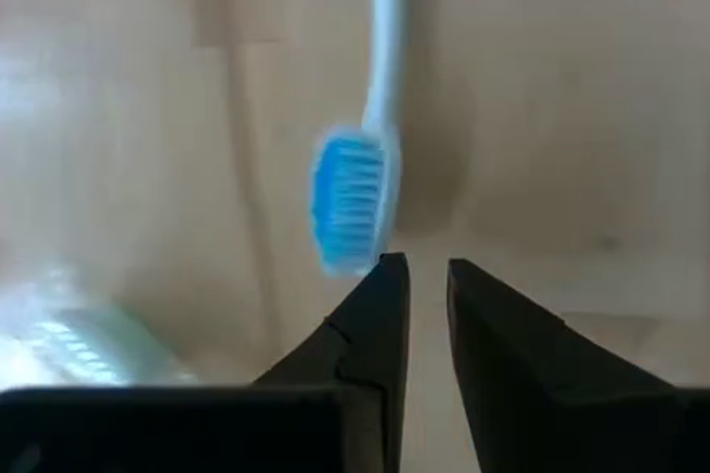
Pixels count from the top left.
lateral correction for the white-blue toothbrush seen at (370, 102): left
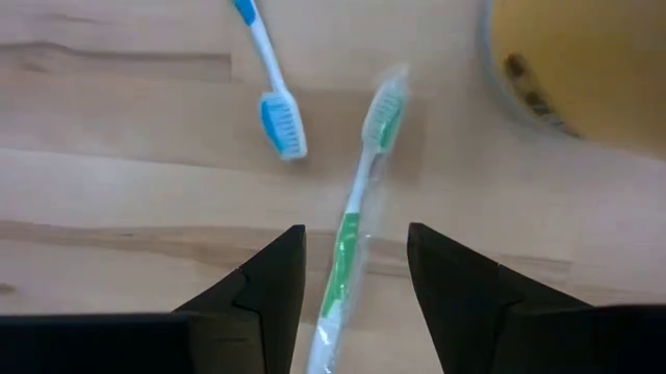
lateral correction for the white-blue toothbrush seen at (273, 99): left
